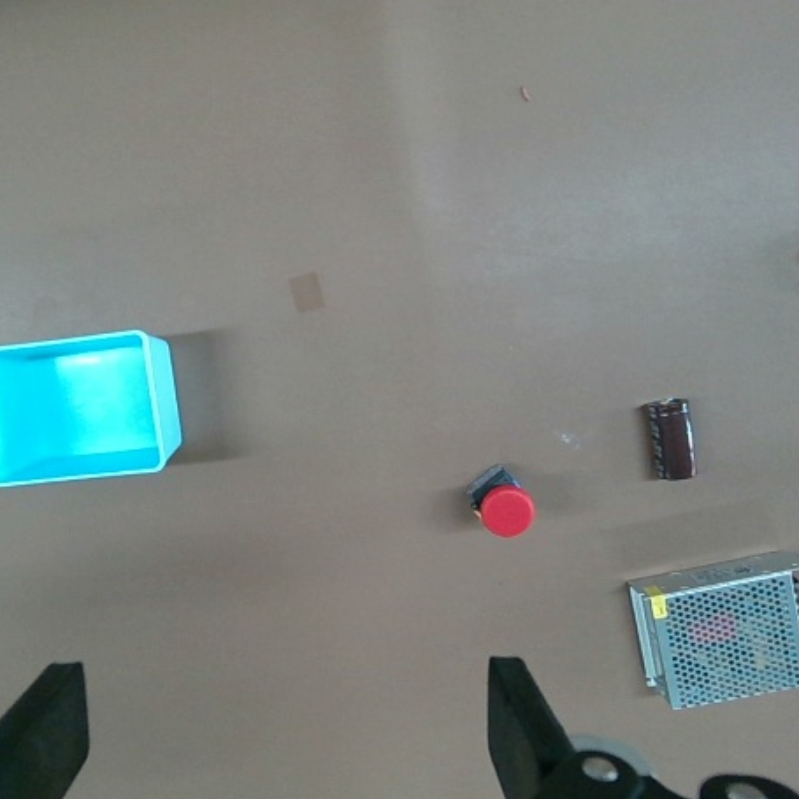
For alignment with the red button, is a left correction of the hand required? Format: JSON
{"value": false}

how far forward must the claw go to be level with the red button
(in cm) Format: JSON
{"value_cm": 33.1}

